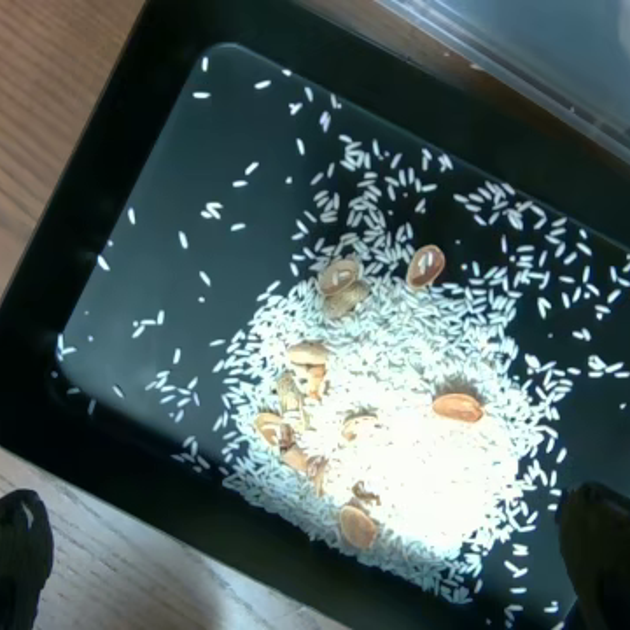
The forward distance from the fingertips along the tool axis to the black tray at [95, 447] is 11 cm.
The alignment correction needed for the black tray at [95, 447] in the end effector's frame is 8 cm to the left and 8 cm down.
